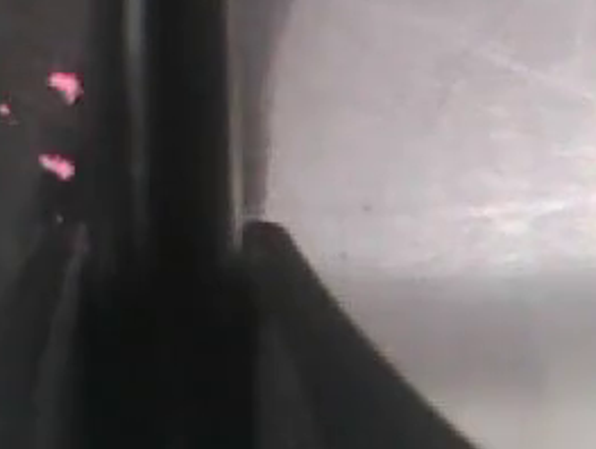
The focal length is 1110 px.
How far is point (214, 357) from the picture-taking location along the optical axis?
103 mm

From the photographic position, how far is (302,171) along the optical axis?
0.433 ft

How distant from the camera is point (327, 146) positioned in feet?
0.428

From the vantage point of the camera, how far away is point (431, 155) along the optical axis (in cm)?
13.3

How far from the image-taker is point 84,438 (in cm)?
10.9

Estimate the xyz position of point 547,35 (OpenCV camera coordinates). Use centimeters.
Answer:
(2.7, -2.1, 12.7)

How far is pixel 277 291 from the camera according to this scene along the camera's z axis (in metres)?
0.113

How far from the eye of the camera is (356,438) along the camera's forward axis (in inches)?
3.48

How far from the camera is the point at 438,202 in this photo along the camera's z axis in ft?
0.451

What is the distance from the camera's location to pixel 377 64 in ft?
0.412
